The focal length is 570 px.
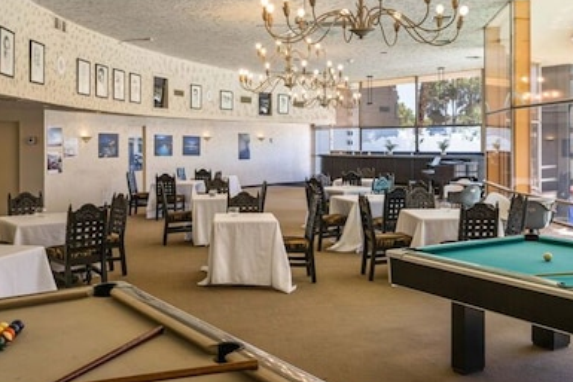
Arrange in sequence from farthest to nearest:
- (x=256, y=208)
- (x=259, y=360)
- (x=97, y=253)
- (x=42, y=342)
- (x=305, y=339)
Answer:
(x=256, y=208), (x=97, y=253), (x=305, y=339), (x=42, y=342), (x=259, y=360)

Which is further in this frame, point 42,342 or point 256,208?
point 256,208

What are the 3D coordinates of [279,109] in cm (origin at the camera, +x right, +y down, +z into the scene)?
(-24, -279, 1906)

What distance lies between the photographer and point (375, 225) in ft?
29.7

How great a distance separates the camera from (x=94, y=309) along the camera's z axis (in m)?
2.62

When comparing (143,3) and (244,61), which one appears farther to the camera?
(244,61)

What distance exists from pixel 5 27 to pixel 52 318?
21.0 ft

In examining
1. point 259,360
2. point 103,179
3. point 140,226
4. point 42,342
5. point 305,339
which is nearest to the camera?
point 259,360

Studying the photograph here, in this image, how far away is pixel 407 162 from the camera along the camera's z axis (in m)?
17.1

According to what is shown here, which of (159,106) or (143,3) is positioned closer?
(143,3)

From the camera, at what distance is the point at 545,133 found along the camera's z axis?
8.26 metres

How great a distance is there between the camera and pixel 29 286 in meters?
4.84

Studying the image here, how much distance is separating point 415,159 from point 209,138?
6.34 m

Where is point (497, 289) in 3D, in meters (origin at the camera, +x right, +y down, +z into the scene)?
(1.20, 0.55, 3.22)

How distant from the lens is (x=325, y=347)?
14.7 feet

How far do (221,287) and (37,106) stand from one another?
20.9ft

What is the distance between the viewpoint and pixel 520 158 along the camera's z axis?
894 cm

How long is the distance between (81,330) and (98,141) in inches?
465

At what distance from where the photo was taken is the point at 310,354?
4310 millimetres

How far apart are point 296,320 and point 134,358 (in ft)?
10.8

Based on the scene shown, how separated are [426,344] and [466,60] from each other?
453 inches

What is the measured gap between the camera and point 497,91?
9.99m

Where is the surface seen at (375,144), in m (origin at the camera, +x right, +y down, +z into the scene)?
(3.13, -1.63, 19.61)
